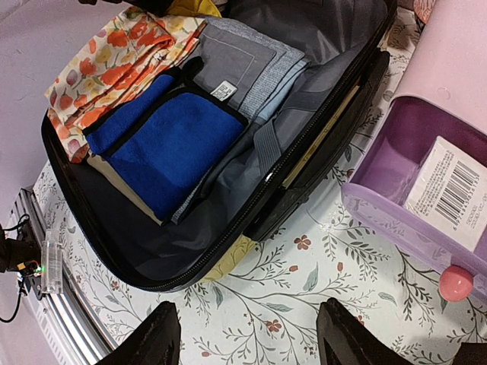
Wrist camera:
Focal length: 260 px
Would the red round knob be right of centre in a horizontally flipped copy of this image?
no
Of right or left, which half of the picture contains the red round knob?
right
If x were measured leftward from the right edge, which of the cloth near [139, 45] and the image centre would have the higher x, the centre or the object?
the object
